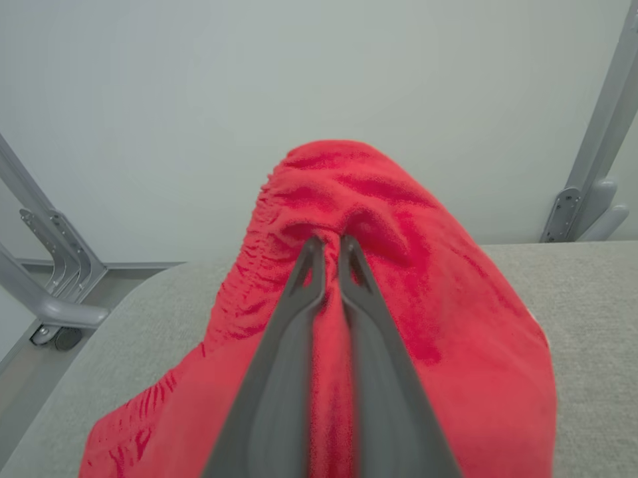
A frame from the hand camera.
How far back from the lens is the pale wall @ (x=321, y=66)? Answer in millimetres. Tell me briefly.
363mm, roughly.

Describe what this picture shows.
A gripper's two dark grey fingers are holding up a piece of red fabric over a light grey surface, with a pale wall or panel and metal brackets behind it.

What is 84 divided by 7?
12

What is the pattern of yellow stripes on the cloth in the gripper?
It has no stripes; it's plain red.

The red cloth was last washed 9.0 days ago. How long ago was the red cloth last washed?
9.0 days ago

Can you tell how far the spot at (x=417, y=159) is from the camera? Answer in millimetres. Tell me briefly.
Roughly 442mm from the viewpoint.

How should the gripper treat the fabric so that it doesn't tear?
Lift it gently, without yanking.

